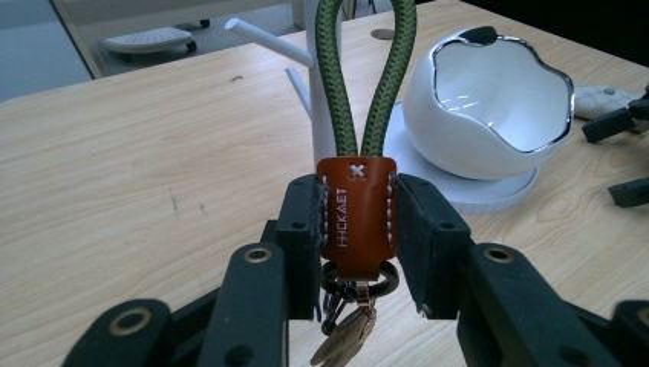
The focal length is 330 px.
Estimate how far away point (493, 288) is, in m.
0.061
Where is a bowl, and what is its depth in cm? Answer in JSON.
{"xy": [490, 110], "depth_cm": 31.6}
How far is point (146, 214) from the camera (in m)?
0.279
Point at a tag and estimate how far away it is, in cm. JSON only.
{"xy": [357, 178], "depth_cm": 9.6}
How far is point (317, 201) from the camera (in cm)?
9.2
